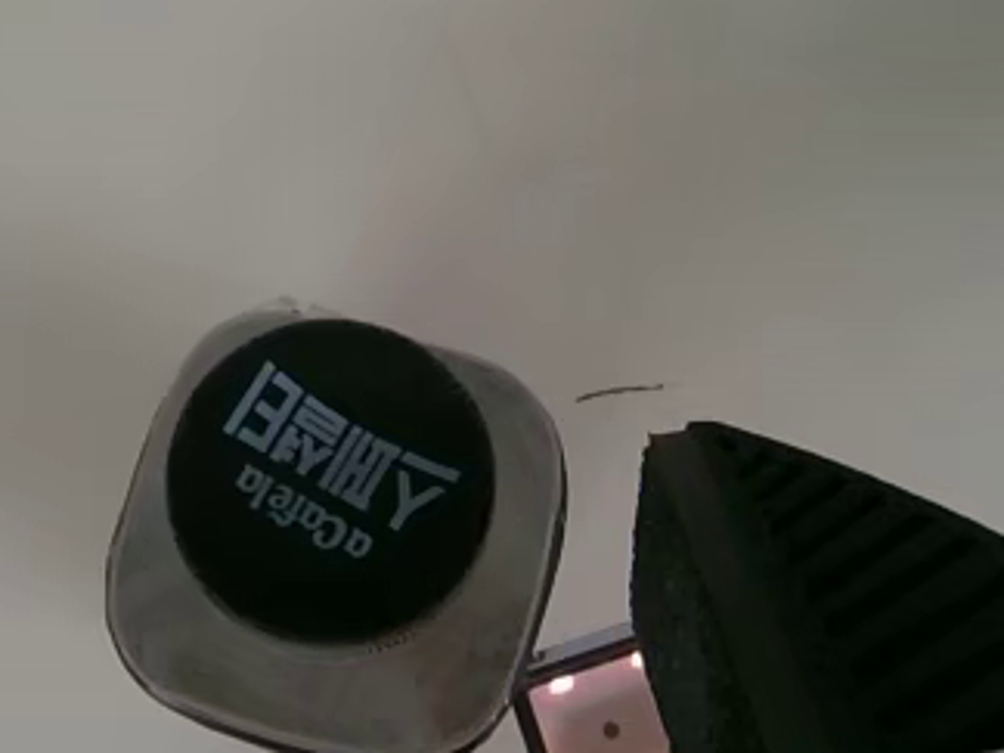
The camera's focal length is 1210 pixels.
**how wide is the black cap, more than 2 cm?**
Yep.

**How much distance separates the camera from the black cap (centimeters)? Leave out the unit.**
14.1

